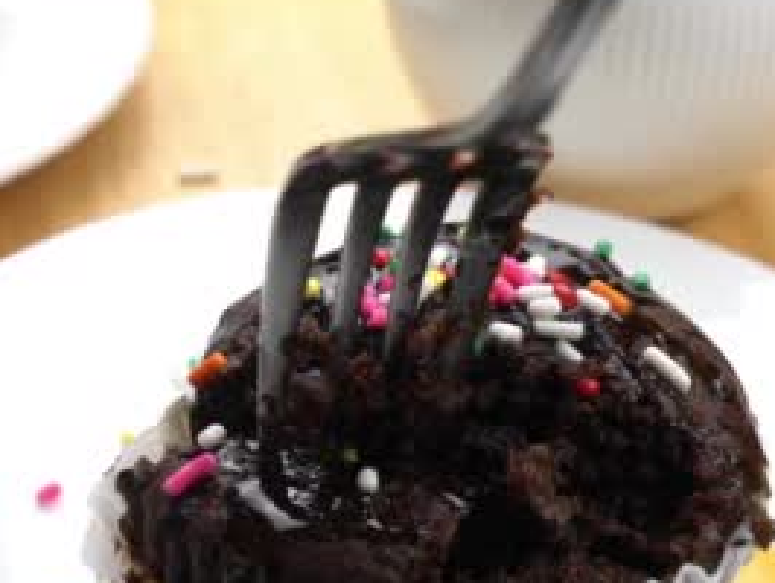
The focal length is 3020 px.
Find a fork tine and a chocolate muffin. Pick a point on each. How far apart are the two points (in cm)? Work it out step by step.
Fork tine: pixel (284, 290), depth ≈ 32.6 cm
Chocolate muffin: pixel (444, 514), depth ≈ 32.0 cm
Offset across the image ≈ 2.9 cm
Depth offset = 32.6 − 32.0 = 0.6 cm
Total distance = √(offset across the image² + depth offset²) = √(2.9² + 0.6²) = 3.0 cm
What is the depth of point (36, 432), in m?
0.38
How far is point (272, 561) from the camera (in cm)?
32.0
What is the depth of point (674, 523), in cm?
32.8
